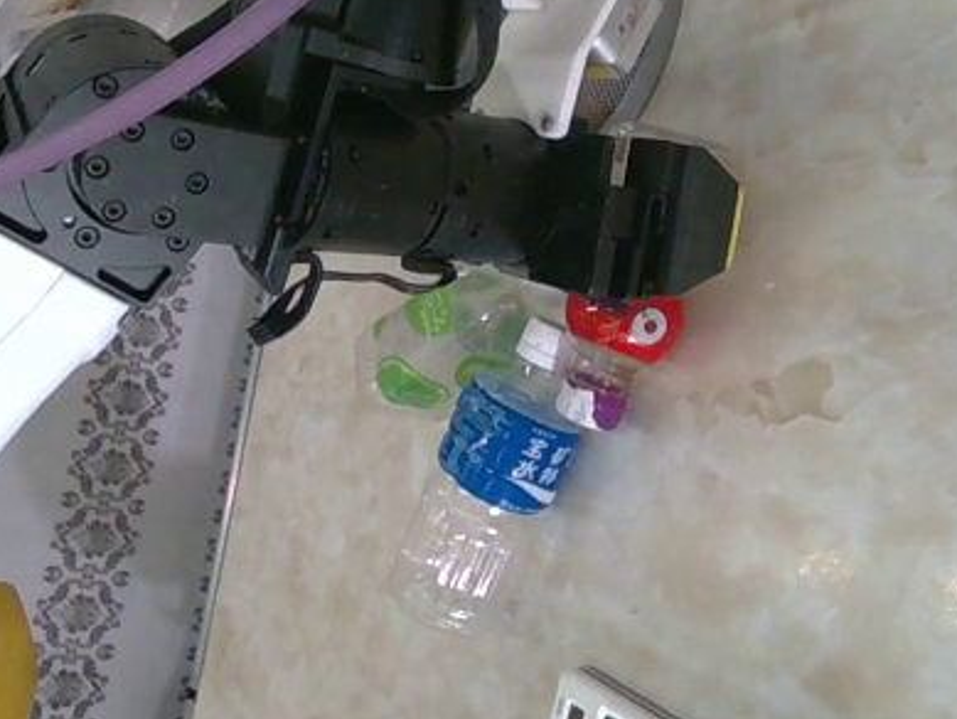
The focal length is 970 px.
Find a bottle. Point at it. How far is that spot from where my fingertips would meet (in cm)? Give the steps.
Where the fingertips would meet: pixel (506, 629), depth ≈ 9.3 cm
Bottle: pixel (508, 449), depth ≈ 46.5 cm
Forward = object depth - fingertip depth = 46.5 - 9.3 = 37.2 cm
Right of the fingertips ≈ 0.3 cm
Down from the fingertips ≈ 5.3 cm
Straight-line distance = √(forward² + right² + down²) = √(37.2² + 0.3² + 5.3²) = 37.6 cm
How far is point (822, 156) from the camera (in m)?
0.432
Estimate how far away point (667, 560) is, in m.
0.440
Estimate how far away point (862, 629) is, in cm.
36.3
